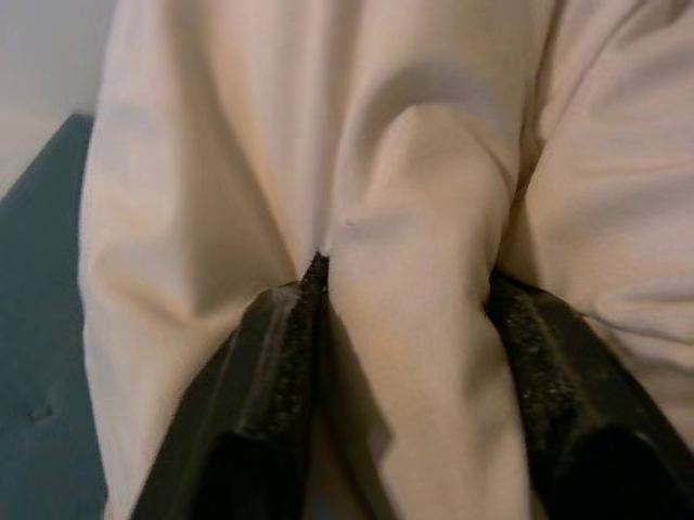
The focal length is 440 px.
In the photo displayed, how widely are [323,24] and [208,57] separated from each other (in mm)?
33

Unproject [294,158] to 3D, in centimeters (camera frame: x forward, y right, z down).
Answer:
(10.0, -1.2, -2.2)

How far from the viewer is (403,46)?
89 millimetres

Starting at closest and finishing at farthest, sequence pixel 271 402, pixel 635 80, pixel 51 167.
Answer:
pixel 271 402 < pixel 635 80 < pixel 51 167

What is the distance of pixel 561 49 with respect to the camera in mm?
95

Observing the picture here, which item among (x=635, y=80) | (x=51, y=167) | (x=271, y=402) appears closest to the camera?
(x=271, y=402)

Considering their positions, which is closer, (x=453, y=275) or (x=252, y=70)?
(x=453, y=275)

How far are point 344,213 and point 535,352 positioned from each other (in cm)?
4.3

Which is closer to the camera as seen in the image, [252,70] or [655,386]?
[655,386]

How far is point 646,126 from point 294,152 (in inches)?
2.81

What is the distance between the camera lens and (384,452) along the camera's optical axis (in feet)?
0.23

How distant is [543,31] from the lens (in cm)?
9.9

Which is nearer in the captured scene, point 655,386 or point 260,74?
point 655,386

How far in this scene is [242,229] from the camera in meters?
0.10

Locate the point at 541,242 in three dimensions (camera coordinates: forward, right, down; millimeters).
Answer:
(90, 40, -2)

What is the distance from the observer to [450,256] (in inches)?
2.95

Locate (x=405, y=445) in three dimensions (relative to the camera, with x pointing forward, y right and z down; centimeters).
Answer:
(6.9, 0.9, 3.0)

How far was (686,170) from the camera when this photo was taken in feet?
0.24

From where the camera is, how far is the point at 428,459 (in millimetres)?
67

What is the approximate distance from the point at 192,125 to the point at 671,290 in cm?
10.1

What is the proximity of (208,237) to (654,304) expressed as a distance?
86 mm

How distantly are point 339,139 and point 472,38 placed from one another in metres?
0.04

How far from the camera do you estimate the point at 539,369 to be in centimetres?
6.6
